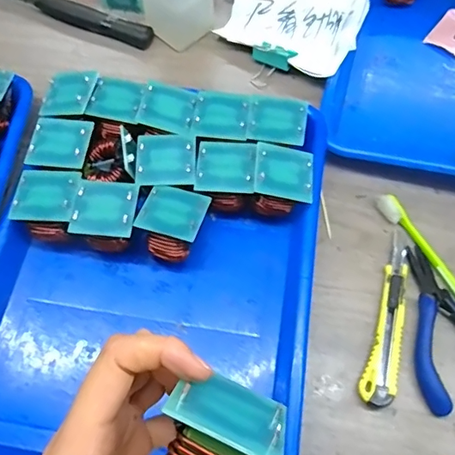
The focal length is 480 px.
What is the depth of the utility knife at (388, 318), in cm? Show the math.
Edges: (405, 248), (370, 405)
Real size across the view ≈ 12.4 cm
Size in pixels = √((405 − 370)² + (405 − 248)²) = 161 px
Depth = focal length × real size ÷ size in pixels = 480 × 12.4 ÷ 161 = 37.0 cm
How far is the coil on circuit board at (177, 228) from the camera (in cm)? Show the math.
Edges: (183, 189), (154, 256)
Real size across the view ≈ 5.8 cm
Size in pixels = √((183 − 154)² + (256 − 189)²) = 73 px
Depth = focal length × real size ÷ size in pixels = 480 × 5.8 ÷ 73 = 38.1 cm
